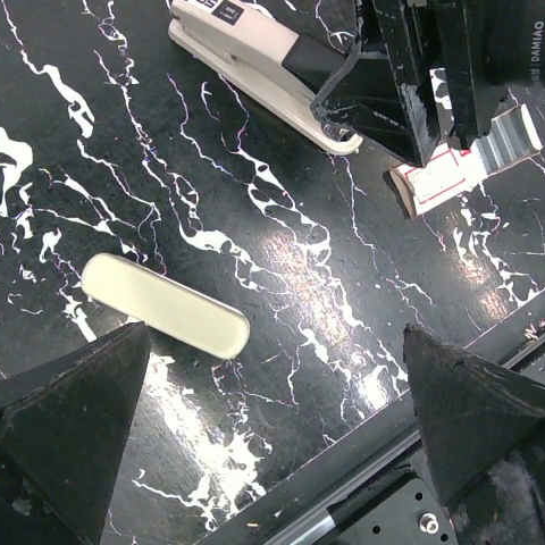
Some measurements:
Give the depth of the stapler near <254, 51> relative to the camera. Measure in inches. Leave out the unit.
10.3
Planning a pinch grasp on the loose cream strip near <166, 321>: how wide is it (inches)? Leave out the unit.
1.2
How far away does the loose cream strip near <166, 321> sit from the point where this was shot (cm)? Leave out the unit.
25.6
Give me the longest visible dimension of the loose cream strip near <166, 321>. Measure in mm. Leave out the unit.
105
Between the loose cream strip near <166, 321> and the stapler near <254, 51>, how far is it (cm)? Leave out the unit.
16.8
